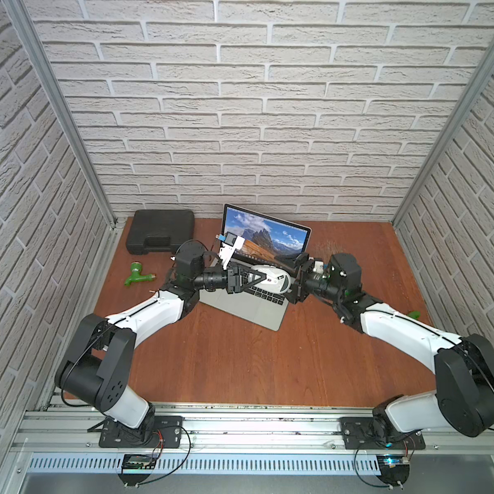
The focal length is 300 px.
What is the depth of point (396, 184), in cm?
112.9
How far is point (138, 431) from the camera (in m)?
0.641
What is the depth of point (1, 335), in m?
0.690
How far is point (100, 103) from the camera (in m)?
0.900
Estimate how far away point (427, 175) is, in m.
1.054
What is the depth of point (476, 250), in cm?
84.4
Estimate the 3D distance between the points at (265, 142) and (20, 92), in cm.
68.5
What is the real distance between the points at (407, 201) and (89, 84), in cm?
115.7
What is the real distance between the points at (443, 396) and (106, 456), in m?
0.745
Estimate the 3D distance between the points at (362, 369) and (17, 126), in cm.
111.5
